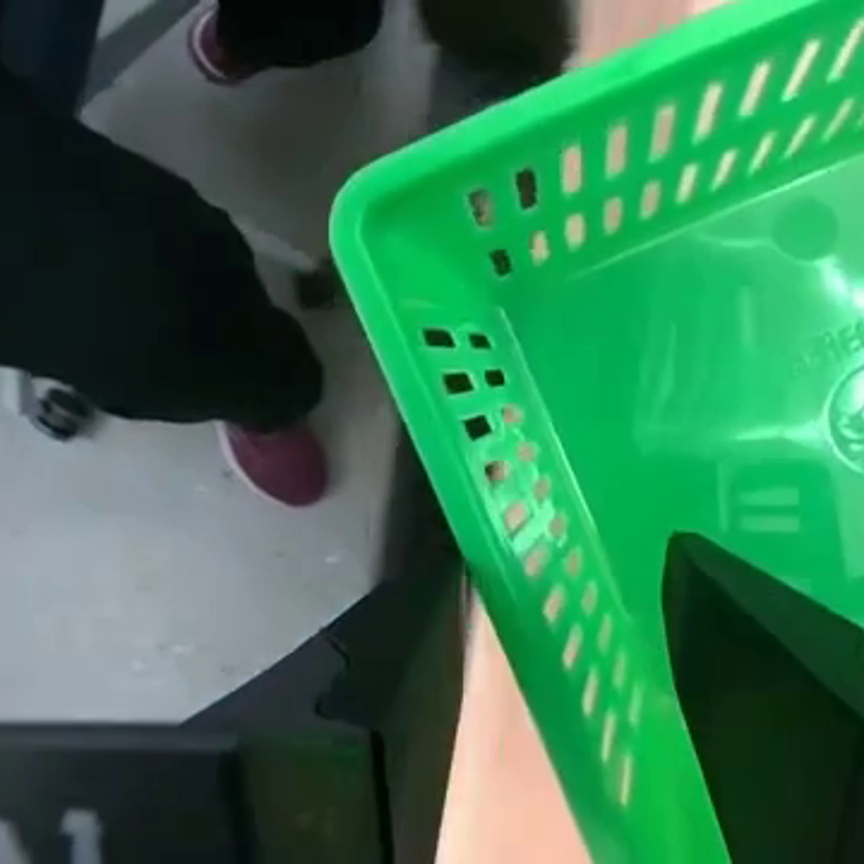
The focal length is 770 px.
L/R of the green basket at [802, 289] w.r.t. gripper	right
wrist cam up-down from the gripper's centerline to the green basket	up by 28 mm
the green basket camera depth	160 mm
